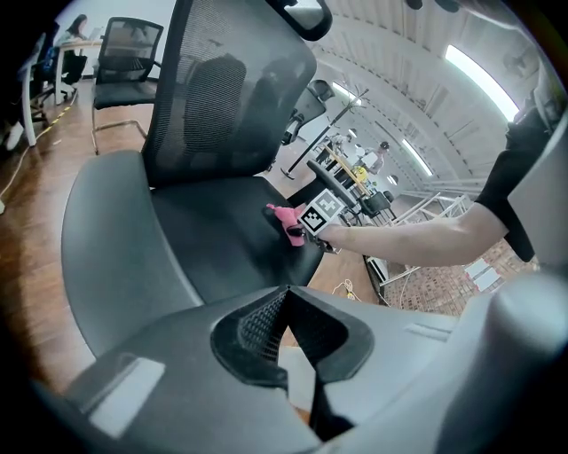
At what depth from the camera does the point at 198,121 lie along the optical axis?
0.20 metres

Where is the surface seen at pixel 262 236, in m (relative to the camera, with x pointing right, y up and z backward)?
(-0.061, -0.032, -0.363)

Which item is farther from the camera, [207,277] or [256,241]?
[256,241]

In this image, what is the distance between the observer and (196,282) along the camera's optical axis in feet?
0.69

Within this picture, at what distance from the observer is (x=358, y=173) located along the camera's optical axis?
1.30 m

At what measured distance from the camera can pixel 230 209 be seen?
35.2 cm

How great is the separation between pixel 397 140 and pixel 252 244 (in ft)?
16.28

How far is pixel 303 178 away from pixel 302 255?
1932 millimetres

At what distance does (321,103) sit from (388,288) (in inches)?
96.53

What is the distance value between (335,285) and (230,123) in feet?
4.52

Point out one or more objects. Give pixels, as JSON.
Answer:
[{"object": "black office chair", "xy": [231, 98]}]

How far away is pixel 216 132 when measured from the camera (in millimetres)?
249

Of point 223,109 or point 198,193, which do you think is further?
point 198,193

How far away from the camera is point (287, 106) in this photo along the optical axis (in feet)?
1.04

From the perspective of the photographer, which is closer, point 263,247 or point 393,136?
point 263,247

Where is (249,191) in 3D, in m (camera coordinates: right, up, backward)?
(-0.115, 0.112, -0.431)

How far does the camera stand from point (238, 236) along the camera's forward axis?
324 millimetres

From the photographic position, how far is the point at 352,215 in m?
2.72
